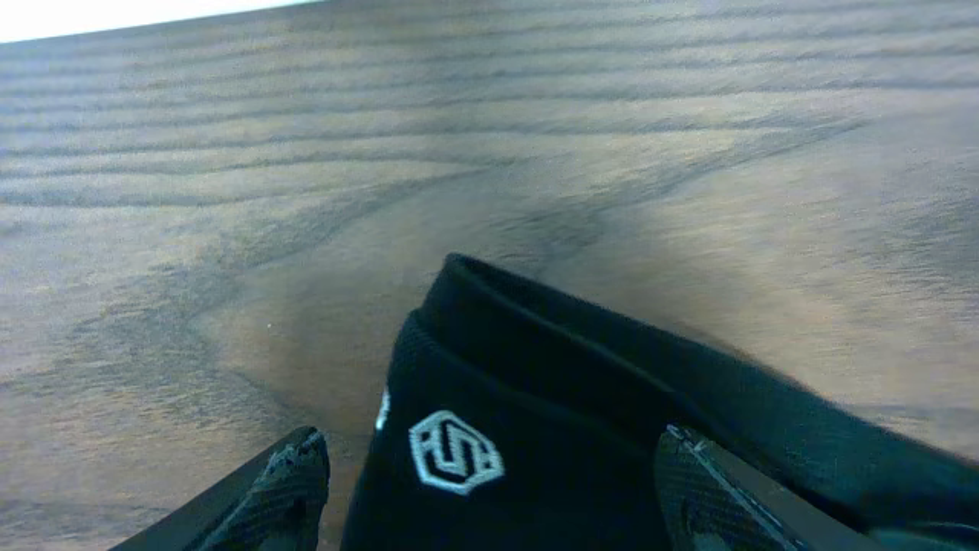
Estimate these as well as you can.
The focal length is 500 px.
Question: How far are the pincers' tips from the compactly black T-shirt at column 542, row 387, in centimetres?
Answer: 2

